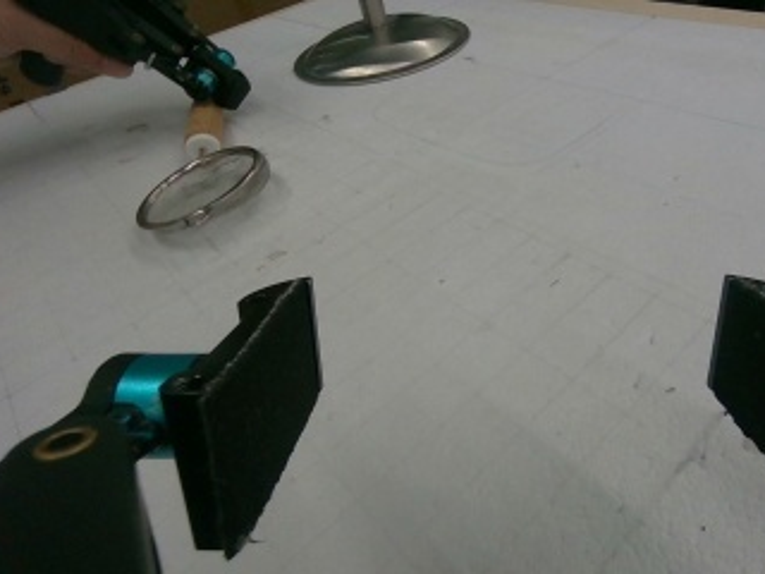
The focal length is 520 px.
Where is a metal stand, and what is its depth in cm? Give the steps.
Location: (386, 46)
Opposite edges: (314, 45), (467, 34)
Size in pixels = √((467 − 314)² + (45 − 34)²) = 153 px
Physical size ≈ 13.2 cm
Distance = focal length × physical size / size in pixels = 520 × 13.2 / 153 = 44.9 cm
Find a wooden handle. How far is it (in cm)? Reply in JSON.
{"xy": [206, 123], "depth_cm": 33.4}
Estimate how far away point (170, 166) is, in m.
0.326
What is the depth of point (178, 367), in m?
0.074
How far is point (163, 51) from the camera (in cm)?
33.7
